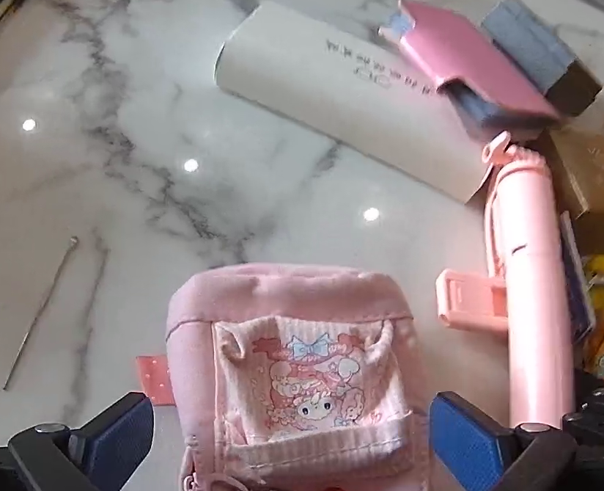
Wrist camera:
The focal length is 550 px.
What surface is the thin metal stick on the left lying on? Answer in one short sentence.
The thin stick is lying on a white marble-patterned surface with grey veins.
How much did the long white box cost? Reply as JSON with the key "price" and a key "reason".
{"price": null, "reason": "The photo does not show what it cost, so I can't tell."}
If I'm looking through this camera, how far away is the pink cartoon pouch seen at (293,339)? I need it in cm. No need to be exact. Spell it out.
Seventeen centimetres.
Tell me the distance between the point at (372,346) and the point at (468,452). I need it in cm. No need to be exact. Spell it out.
Six centimetres.
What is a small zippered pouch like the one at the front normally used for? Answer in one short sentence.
It is normally used for carrying and storing small personal items.
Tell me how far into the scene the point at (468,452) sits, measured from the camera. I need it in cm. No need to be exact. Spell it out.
Eleven centimetres.
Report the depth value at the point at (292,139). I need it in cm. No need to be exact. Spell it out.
Twenty-eight centimetres.
